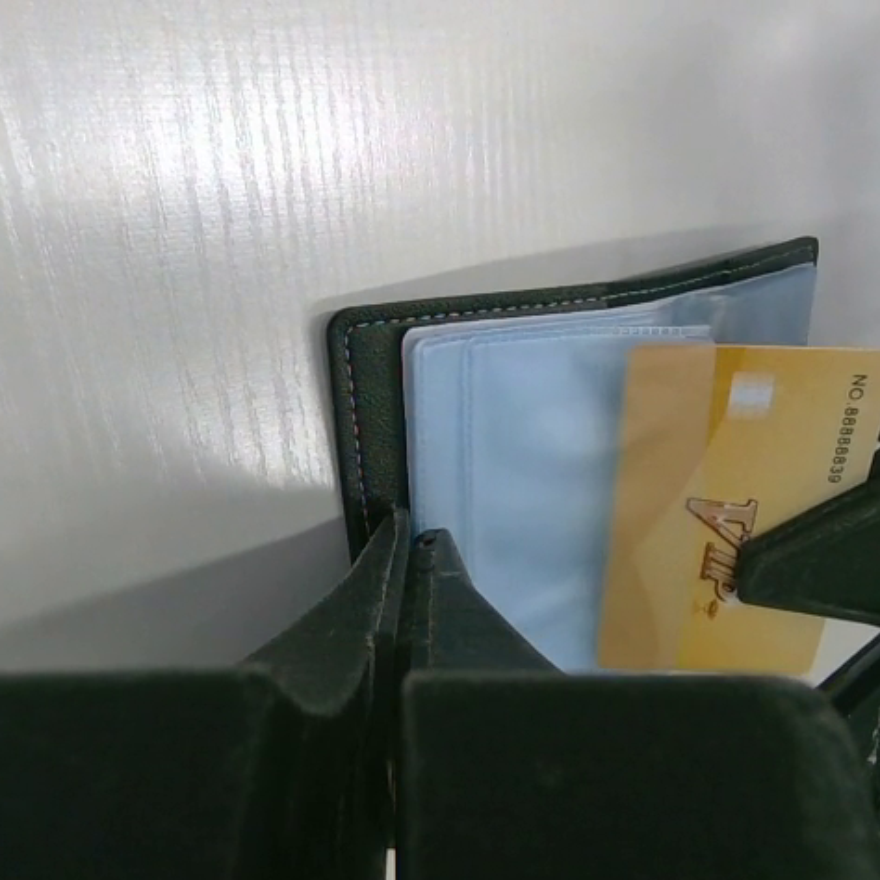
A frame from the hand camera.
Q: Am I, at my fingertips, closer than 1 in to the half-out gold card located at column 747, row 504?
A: No.
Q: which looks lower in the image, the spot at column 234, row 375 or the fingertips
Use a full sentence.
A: In the image, the fingertips appear lower than the spot at column 234, row 375.
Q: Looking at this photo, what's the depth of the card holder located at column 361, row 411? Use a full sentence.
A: As far as I can tell, the card holder located at column 361, row 411 is 5 in from the camera.
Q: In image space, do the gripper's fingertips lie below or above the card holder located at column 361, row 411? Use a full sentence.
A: In the photo, the gripper's fingertips are below the card holder located at column 361, row 411.
